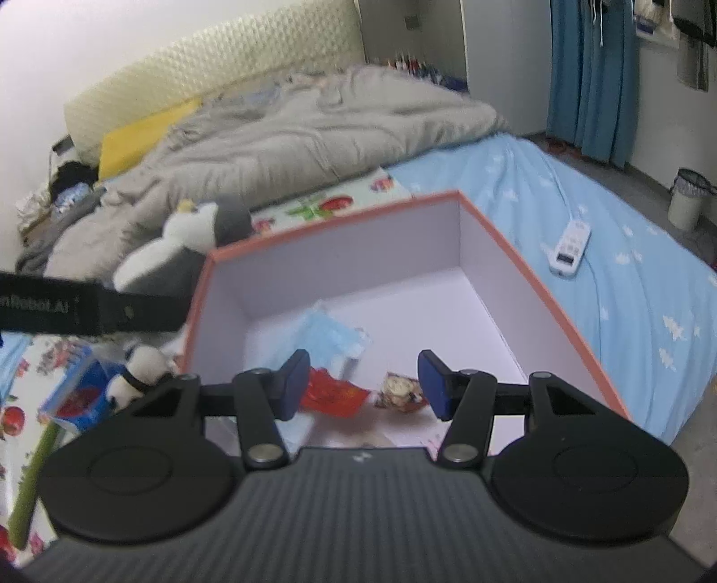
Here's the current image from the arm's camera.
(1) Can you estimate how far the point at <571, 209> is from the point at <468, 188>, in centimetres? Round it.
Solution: 20 centimetres.
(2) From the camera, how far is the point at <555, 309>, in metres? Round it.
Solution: 0.22 metres.
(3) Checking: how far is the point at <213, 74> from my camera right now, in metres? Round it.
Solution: 1.44 metres.
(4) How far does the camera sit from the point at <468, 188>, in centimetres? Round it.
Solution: 60 centimetres.
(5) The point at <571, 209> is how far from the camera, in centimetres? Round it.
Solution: 51 centimetres.
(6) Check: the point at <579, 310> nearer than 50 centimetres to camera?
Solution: Yes.
